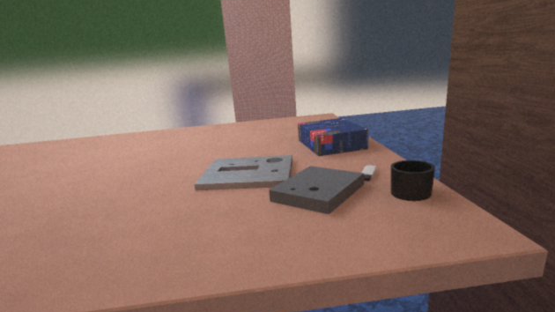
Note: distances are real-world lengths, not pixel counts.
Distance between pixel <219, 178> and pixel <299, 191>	14.4 centimeters
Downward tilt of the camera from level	16°
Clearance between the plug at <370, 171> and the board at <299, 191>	0.9 centimeters
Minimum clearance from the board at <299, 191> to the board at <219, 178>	0.7 centimeters
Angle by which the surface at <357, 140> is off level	90°
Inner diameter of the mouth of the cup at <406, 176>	4.4 centimeters
